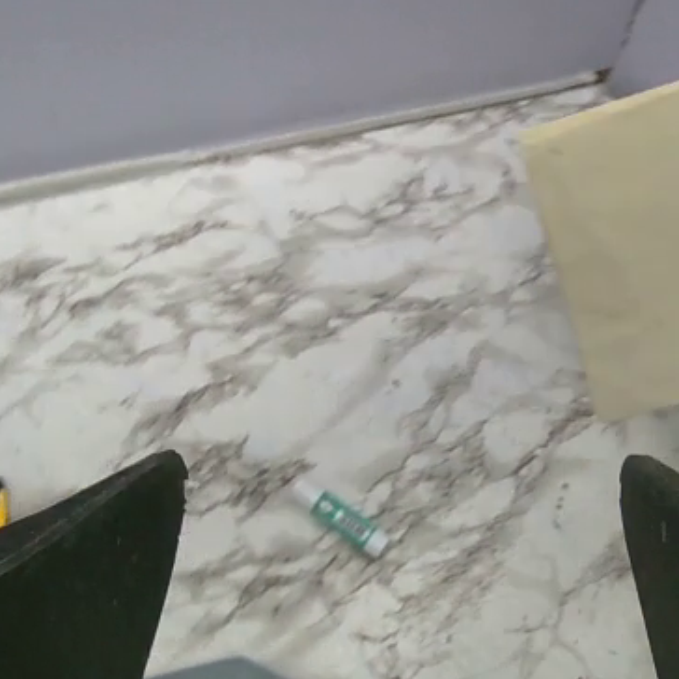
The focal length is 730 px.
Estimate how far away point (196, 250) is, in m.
0.653
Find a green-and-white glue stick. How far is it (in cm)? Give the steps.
Position in the image: (327, 508)
Opposite edges: (291, 484), (385, 548)
Span in pixels = √((385 - 291)² + (548 - 484)²) = 114 px
True span ≈ 8.8 cm
Distance = focal length · true span / span in pixels = 730 · 8.8 / 114 = 56.4 cm
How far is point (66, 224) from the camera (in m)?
0.636
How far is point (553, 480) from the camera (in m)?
0.619
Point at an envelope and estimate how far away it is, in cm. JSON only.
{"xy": [663, 187], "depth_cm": 21.2}
